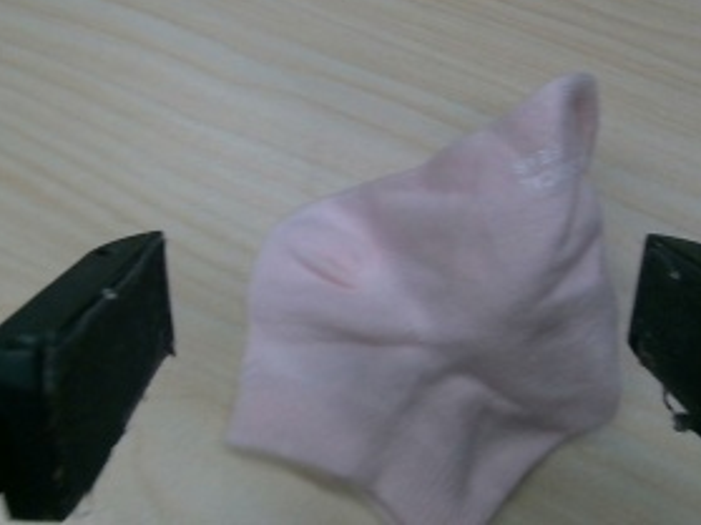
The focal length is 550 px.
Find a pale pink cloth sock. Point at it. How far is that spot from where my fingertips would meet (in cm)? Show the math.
Where the fingertips would meet: at (394, 255), depth ≈ 11.2 cm
Pale pink cloth sock: at (430, 357), depth ≈ 13.5 cm
Ahead = object depth − fingertip depth = 13.5 − 11.2 = 2.3 cm
Right of the fingertips ≈ 1.1 cm
Down from the fingertips ≈ 2.7 cm
Total distance = √(ahead² + right² + down²) = √(2.3² + 1.1² + 2.7²) = 3.7 cm
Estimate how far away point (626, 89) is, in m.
0.17
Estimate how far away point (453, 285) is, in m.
0.14
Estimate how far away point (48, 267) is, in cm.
16.2
